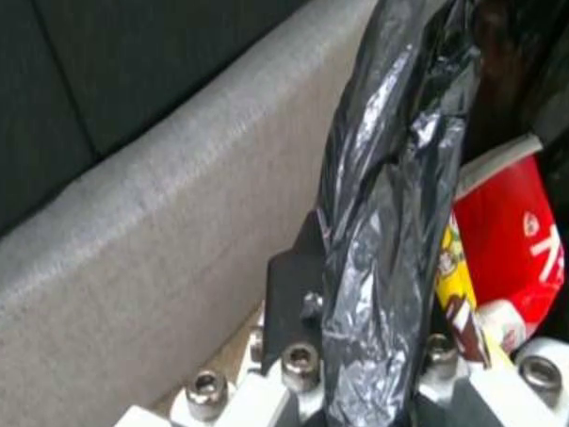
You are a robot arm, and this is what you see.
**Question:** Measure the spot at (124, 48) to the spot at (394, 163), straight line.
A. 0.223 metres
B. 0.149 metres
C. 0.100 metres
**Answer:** A.

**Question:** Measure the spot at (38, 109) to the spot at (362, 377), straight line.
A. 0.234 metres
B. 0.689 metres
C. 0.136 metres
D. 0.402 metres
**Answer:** A.

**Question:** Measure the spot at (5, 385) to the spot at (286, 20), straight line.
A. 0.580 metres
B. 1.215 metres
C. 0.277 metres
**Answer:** C.

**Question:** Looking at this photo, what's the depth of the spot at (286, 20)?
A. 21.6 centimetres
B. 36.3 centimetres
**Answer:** B.

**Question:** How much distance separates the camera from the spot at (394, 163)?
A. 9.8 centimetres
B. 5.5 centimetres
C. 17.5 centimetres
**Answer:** A.

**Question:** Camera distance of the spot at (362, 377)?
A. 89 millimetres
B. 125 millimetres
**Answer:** A.

